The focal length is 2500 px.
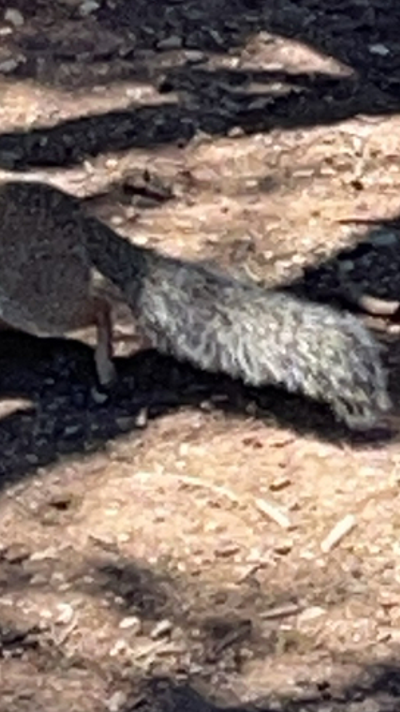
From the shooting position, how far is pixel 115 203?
552 cm

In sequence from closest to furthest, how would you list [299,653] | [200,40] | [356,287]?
[299,653], [356,287], [200,40]

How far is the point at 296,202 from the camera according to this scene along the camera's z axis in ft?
18.1

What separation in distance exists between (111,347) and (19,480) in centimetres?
42

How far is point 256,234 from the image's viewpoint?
17.7 ft

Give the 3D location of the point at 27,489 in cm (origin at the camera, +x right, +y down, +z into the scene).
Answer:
(-32, 24, 456)

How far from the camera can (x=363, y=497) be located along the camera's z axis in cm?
448

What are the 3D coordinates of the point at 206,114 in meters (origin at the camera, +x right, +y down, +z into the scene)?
(0.02, -0.58, 5.93)

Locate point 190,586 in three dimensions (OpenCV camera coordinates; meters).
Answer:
(-0.02, 0.39, 4.28)

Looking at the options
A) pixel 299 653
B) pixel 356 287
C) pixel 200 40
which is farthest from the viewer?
pixel 200 40

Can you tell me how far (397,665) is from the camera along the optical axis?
4.06 m

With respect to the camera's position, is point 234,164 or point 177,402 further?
point 234,164

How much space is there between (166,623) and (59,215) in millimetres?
956

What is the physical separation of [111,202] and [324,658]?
5.62 ft

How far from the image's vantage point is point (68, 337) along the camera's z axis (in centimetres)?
507

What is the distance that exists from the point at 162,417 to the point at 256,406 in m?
0.18

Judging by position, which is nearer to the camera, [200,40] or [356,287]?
[356,287]

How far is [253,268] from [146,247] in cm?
37

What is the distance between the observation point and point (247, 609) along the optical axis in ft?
13.8

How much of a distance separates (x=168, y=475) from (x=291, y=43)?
1961 millimetres

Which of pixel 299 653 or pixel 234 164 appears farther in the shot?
pixel 234 164

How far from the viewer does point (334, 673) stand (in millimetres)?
4049

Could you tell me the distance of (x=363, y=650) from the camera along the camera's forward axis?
410cm
